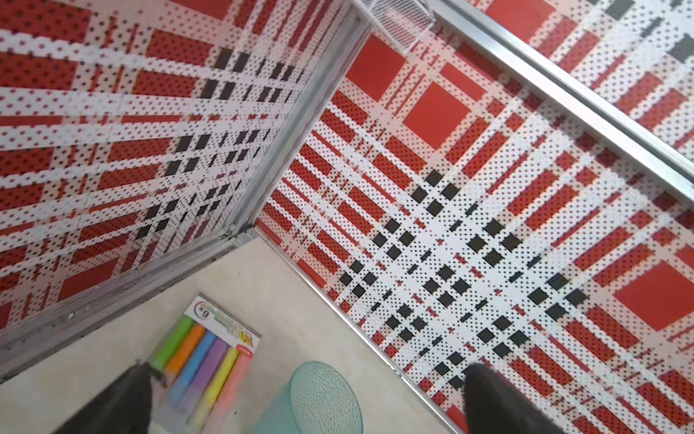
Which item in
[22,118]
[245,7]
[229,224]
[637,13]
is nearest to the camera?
[22,118]

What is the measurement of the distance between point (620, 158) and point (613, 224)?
0.268ft

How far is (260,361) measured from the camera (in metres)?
0.434

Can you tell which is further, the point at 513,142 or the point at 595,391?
the point at 595,391

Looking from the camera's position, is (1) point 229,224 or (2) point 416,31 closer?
(2) point 416,31

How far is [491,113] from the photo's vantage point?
490mm

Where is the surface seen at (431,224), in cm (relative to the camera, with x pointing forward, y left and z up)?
(56.4, -13.2, -1.0)

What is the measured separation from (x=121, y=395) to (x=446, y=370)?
636 mm

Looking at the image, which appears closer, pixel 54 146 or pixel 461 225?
pixel 54 146

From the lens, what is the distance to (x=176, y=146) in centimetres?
34.8

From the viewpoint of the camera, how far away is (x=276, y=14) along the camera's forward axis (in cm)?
34.1

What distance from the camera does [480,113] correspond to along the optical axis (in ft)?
1.620

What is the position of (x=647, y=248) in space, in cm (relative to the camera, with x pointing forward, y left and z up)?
(48.7, -38.1, -3.6)

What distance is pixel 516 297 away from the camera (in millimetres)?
558

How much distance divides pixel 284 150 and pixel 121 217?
27.5cm

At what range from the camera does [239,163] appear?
0.511 m

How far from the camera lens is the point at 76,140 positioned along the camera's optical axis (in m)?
0.237

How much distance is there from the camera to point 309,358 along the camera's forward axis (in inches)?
19.31

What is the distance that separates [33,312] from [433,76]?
57.3 cm

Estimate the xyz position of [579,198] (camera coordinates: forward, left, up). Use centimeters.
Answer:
(49.1, -30.7, 2.6)

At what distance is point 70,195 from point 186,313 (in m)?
0.182

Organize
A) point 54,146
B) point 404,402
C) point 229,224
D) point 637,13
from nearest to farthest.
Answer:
point 54,146 → point 637,13 → point 404,402 → point 229,224

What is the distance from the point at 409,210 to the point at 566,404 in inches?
14.42
